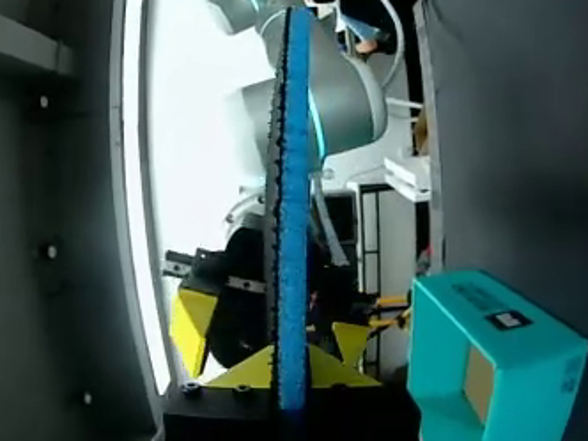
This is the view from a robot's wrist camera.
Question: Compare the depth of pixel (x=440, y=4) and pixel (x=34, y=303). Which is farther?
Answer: pixel (x=34, y=303)

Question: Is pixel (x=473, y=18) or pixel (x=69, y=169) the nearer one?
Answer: pixel (x=473, y=18)

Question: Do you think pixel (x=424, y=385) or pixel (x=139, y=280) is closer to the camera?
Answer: pixel (x=424, y=385)

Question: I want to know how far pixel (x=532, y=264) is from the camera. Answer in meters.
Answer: 0.484

